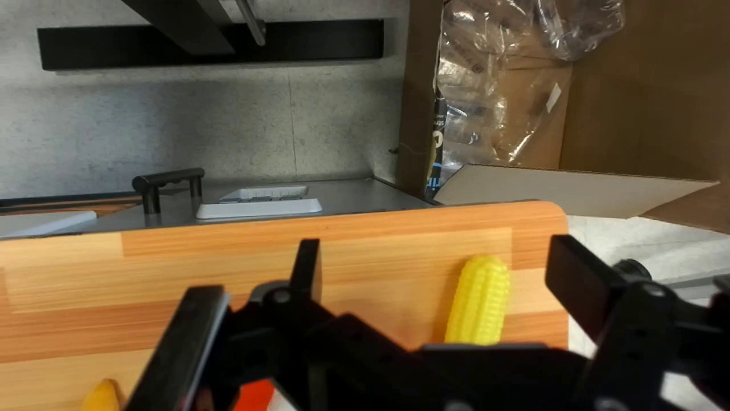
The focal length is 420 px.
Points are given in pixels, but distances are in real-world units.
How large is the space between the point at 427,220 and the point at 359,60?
0.575 meters

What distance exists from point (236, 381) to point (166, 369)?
30 millimetres

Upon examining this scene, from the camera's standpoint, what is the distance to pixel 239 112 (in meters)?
0.774

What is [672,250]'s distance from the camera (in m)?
0.894

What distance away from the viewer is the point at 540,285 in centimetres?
29.6

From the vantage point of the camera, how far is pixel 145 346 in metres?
0.270

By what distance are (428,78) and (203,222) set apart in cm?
44.4

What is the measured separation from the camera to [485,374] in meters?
0.089

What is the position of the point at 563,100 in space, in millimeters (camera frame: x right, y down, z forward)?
(408, -216, 857)

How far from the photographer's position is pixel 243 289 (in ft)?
0.894

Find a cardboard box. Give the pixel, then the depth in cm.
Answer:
[644,85], 65.3 cm

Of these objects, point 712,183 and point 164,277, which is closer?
point 164,277

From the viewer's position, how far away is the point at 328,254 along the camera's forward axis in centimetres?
27.6

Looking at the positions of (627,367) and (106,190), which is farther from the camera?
(106,190)

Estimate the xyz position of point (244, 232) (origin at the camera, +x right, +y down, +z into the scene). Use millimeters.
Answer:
(-77, 17, 269)

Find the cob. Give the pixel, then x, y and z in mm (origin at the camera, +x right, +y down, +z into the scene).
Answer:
(478, 299), at (72, 59, 264)

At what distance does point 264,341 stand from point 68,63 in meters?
0.812

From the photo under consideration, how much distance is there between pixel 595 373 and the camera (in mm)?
78

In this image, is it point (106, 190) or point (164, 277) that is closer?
point (164, 277)
